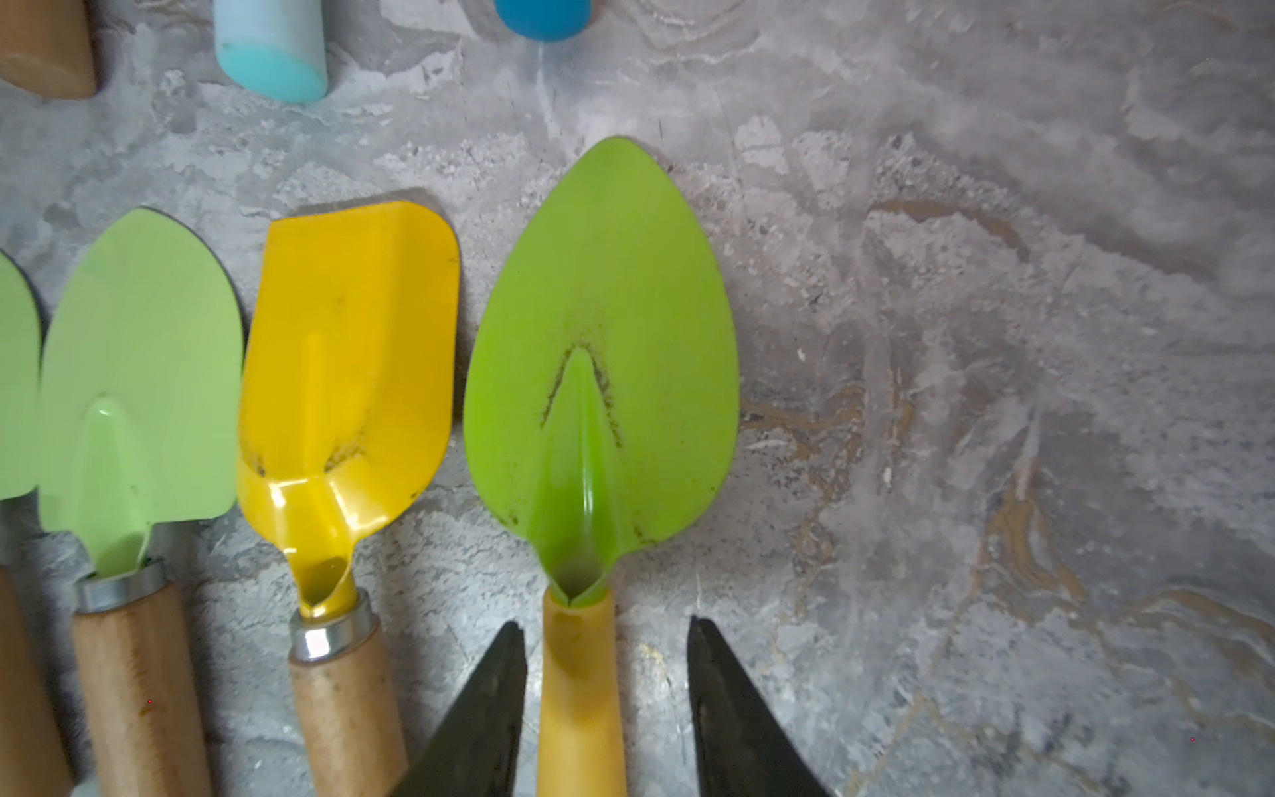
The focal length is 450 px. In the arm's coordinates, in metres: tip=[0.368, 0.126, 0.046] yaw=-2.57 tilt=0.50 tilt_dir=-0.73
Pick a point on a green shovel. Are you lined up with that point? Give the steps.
Green shovel: at (604, 369)
Going straight down, the gripper lands at: (621, 622)
Gap right in the image ≈ -0.004 m
Gap up in the image ≈ 0.057 m
Image right, in the arm's axes = (cos(yaw), sin(yaw)) = (cos(-2.57), sin(-2.57)) = (-0.841, -0.541)
Image up, in the arm's axes = (-sin(yaw), cos(yaw)) = (0.541, -0.841)
Move = gap right × image right + gap up × image up = -0.004 × (-0.841, -0.541) + 0.057 × (0.541, -0.841) = (0.034, -0.046) m
Target = tip + move = (0.368, 0.126) + (0.034, -0.046) = (0.402, 0.080) m
Length of the move = √(0.034² + (-0.046)²) = 0.057 m
Lined up (within 0.02 m)? 0.057 ≥ 0.02, so no
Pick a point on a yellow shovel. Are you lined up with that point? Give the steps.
Yellow shovel: at (352, 341)
Going straight down, the gripper lands at: (621, 622)
Gap right in the image ≈ -0.073 m
Gap up in the image ≈ 0.065 m
Image right, in the arm's axes = (cos(yaw), sin(yaw)) = (cos(-2.57), sin(-2.57)) = (-0.841, -0.541)
Image up, in the arm's axes = (-sin(yaw), cos(yaw)) = (0.541, -0.841)
Move = gap right × image right + gap up × image up = -0.073 × (-0.841, -0.541) + 0.065 × (0.541, -0.841) = (0.097, -0.015) m
Target = tip + move = (0.368, 0.126) + (0.097, -0.015) = (0.465, 0.111) m
Length of the move = √(0.097² + (-0.015)²) = 0.098 m
Lined up (within 0.02 m)? 0.098 ≥ 0.02, so no
